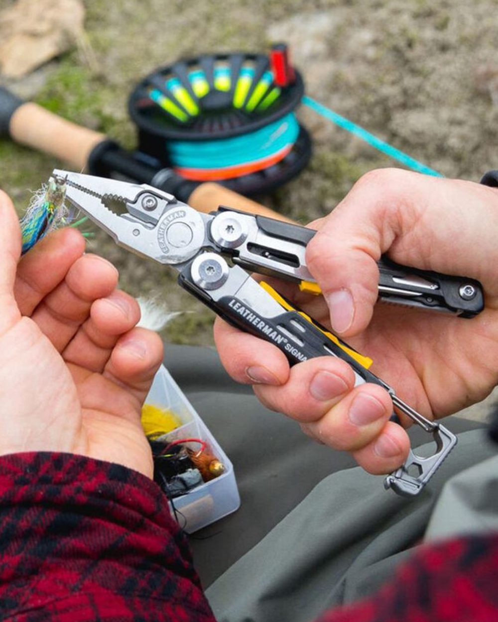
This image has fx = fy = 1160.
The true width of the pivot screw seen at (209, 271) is 0.013 m.
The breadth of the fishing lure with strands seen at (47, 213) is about 0.022 m.
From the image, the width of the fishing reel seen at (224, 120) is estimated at 0.109 m.
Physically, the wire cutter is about 0.163 m in length.
